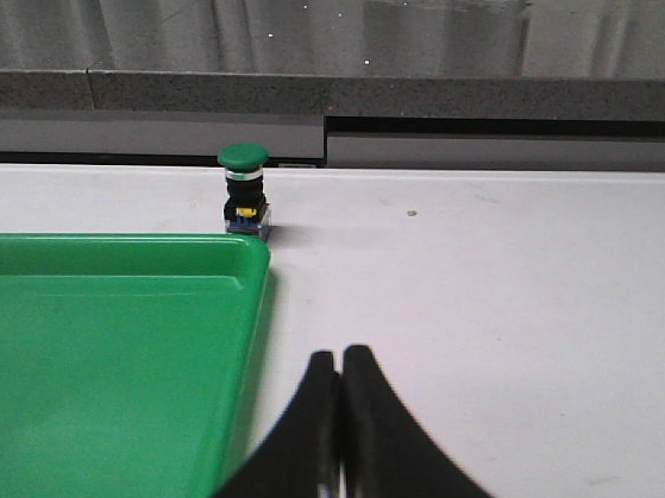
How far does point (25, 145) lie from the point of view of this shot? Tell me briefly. The depth is 60.6 centimetres.
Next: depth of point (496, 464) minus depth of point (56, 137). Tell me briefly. Estimated -30.1 centimetres.
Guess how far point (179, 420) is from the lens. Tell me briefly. The depth is 32.3 centimetres.
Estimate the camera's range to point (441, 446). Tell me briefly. Point (441, 446) sits about 31.0 centimetres away.
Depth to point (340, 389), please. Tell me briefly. 9.6 centimetres from the camera.
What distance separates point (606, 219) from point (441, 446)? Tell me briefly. I get 29.8 centimetres.
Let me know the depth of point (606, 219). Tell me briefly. Around 50.9 centimetres.
